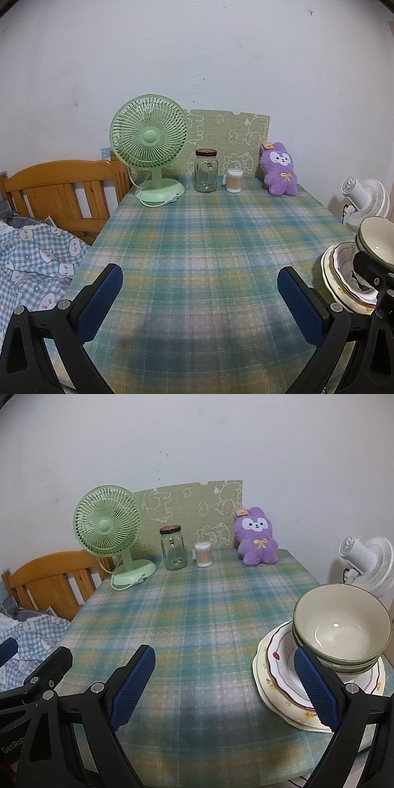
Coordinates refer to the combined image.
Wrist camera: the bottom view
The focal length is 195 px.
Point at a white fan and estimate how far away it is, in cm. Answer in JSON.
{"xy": [370, 565], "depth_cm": 60.3}
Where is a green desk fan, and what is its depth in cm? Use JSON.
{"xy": [109, 530], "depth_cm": 43.9}
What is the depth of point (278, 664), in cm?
24.4
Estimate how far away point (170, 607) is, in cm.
45.3
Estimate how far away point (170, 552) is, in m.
0.593
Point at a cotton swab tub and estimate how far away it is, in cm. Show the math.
Pixel: (203, 555)
Edge pixels: (202, 541), (204, 566)
Apparent span = sqrt((204 - 202)^2 + (566 - 541)^2) = 25 px
Actual span ≈ 8.3 cm
Distance = focal length * actual span / apparent span = 195 * 8.3 / 25 = 64.7 cm
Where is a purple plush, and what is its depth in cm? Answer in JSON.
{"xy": [257, 536], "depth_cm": 60.8}
